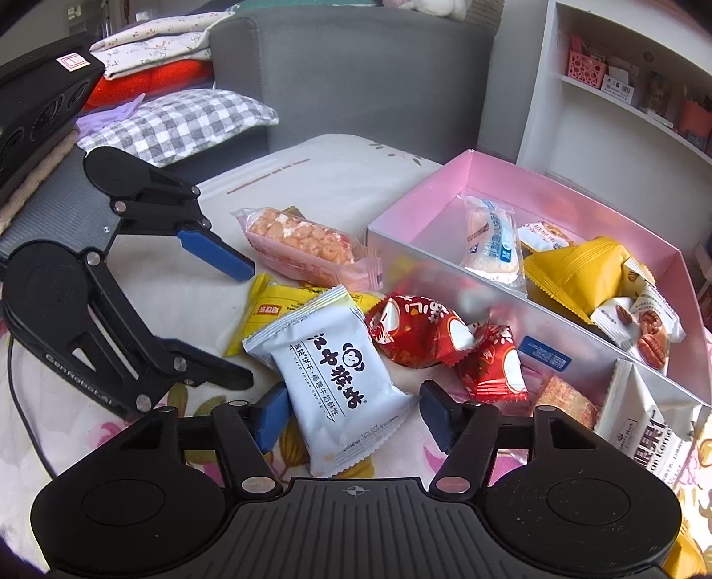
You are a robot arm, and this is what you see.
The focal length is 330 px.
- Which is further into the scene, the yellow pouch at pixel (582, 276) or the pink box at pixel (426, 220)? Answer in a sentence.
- Ranking the yellow pouch at pixel (582, 276) and the pink box at pixel (426, 220) by depth, the farther comes out as the pink box.
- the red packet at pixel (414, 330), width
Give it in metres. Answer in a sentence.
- The red packet at pixel (414, 330) is roughly 0.040m across.
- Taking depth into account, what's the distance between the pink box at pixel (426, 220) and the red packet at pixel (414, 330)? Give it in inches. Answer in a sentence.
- The distance separating the pink box at pixel (426, 220) and the red packet at pixel (414, 330) is roughly 5.3in.
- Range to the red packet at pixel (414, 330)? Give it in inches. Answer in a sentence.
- The red packet at pixel (414, 330) sits 6.6in from the camera.
